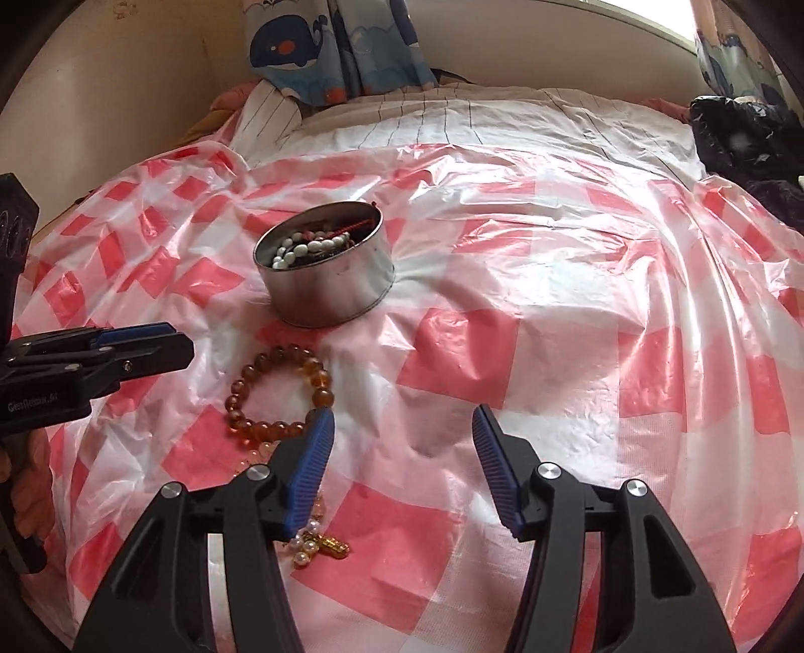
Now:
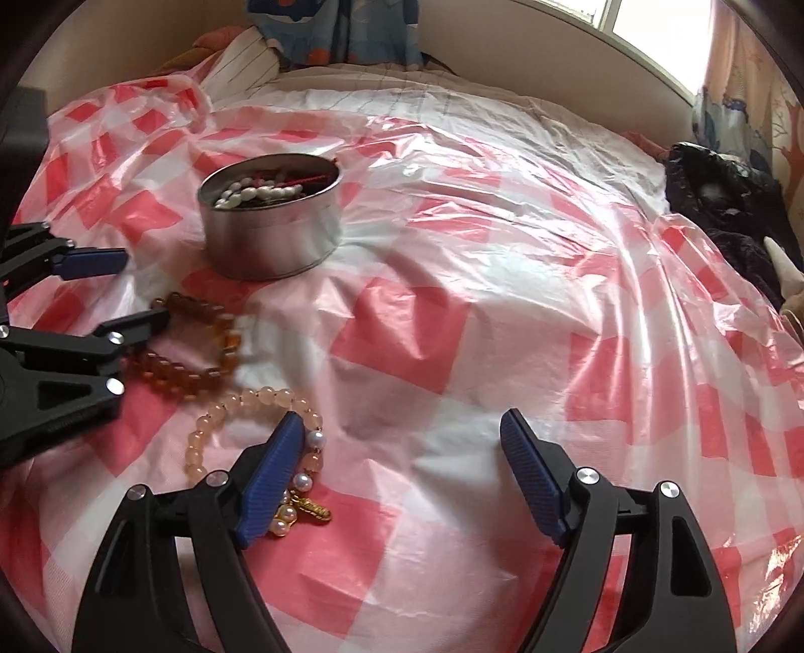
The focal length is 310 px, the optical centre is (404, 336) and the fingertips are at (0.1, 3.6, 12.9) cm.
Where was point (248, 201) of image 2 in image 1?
[302, 256]
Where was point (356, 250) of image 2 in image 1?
[410, 285]
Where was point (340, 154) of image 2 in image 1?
[379, 192]
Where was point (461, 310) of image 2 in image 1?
[511, 327]
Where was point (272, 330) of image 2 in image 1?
[343, 369]
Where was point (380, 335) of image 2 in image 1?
[440, 362]
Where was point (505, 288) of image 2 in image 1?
[550, 298]
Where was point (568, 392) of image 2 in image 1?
[620, 390]
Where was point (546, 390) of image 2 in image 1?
[598, 391]
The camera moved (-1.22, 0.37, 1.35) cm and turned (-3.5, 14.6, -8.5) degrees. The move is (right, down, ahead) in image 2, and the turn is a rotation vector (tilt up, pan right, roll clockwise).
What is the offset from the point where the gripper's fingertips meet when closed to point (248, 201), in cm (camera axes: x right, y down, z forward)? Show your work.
Match in image 1: (302, 256)
Lens distortion: too large to triangulate
Depth ≈ 15.9 cm
Right of the camera ≈ -9.5 cm
Down from the camera ≈ -8.3 cm
Offset = (right, down, depth) - fingertips = (-9.5, -8.3, 15.9) - (0.1, 3.6, 12.9) = (-9.6, -11.9, 3.0) cm
Would closing now pinch that exact spot? no
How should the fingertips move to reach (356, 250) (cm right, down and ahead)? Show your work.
Match in image 1: (410, 285)
Lens distortion: too large to triangulate
Depth ≈ 18.7 cm
Right of the camera ≈ -3.0 cm
Down from the camera ≈ -5.4 cm
Offset = (right, down, depth) - fingertips = (-3.0, -5.4, 18.7) - (0.1, 3.6, 12.9) = (-3.1, -9.0, 5.8) cm
Would closing now pinch that exact spot? no
